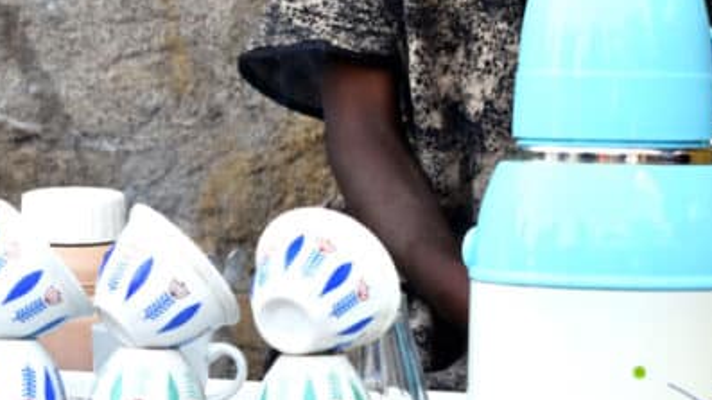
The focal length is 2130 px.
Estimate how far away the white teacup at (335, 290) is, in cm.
147.3
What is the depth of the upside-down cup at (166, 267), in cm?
150.3
